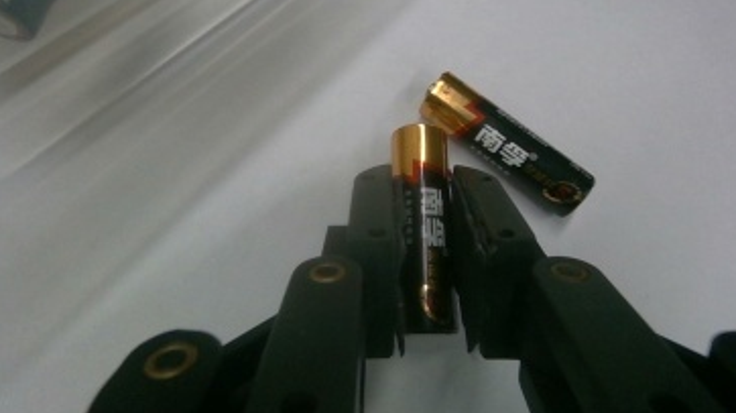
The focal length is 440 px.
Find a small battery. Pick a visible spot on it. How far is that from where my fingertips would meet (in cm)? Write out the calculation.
Where the fingertips would meet: pixel (417, 206), depth ~ 11.4 cm
Small battery: pixel (556, 182), depth ~ 11.3 cm
Ahead = object depth - fingertip depth = 11.3 - 11.4 = -0.1 cm
Right of the fingertips ~ 3.5 cm
Down from the fingertips ~ -0.6 cm
Straight-line distance = sqrt(ahead**2 + right**2 + down**2) = sqrt((-0.1)**2 + 3.5**2 + (-0.6)**2) = 3.6 cm
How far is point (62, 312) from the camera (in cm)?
10.0
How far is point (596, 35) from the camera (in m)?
0.15
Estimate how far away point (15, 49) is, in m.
0.09
